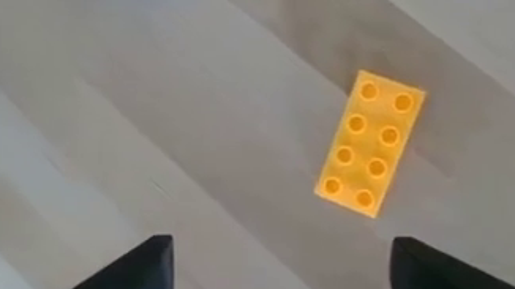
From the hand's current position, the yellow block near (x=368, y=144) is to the right.
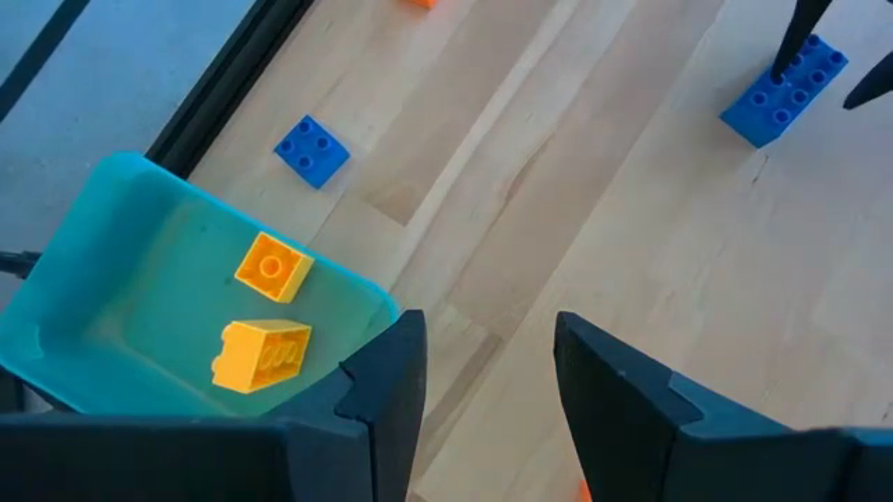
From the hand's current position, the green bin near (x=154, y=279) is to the left.
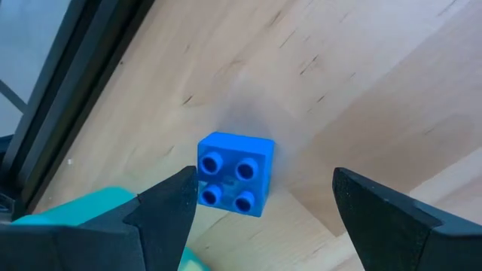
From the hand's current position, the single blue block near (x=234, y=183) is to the left.
